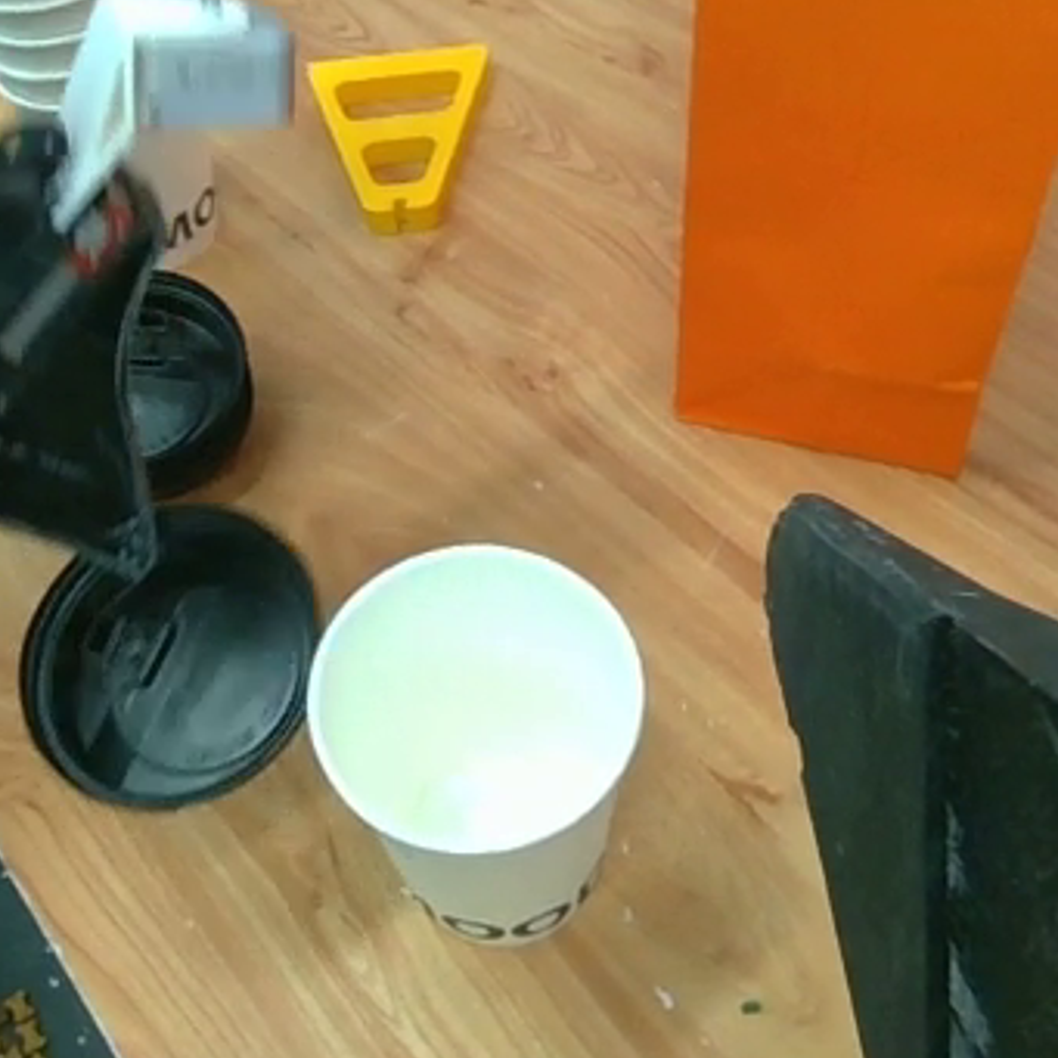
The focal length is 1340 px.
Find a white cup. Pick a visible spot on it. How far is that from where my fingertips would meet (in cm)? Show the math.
Where the fingertips would meet: pixel (371, 508), depth ≈ 14.9 cm
White cup: pixel (479, 681), depth ≈ 36.0 cm
Ahead = object depth − fingertip depth = 36.0 − 14.9 = 21.1 cm
Right of the fingertips ≈ 2.1 cm
Down from the fingertips ≈ 7.2 cm
Total distance = √(ahead² + right² + down²) = √(21.1² + 2.1² + 7.2²) = 22.4 cm
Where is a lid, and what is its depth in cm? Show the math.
Location: (169, 656)
Edge pixels: (37, 745), (311, 581)
Size in the image = √((311 − 37)² + (745 − 581)²) = 319 px
True size ≈ 8.8 cm
Distance from the camera = focal length × true size ÷ size in the image = 1340 × 8.8 ÷ 319 = 37.0 cm
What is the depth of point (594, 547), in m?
0.506
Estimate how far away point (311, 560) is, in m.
0.516
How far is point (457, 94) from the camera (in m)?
0.693
